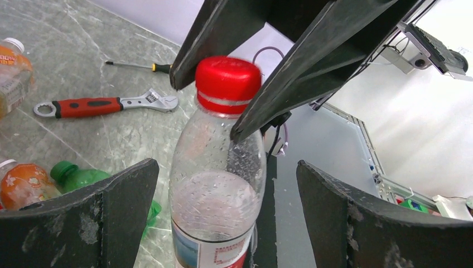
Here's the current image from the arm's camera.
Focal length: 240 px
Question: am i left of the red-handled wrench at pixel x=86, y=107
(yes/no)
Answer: No.

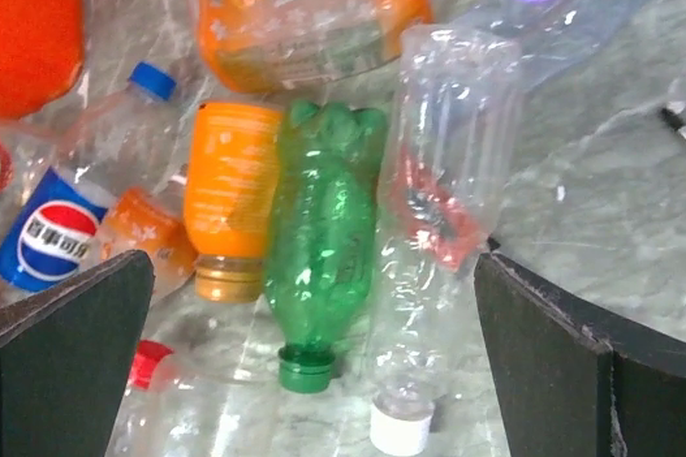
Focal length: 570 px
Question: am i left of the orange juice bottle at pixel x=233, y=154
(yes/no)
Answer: No.

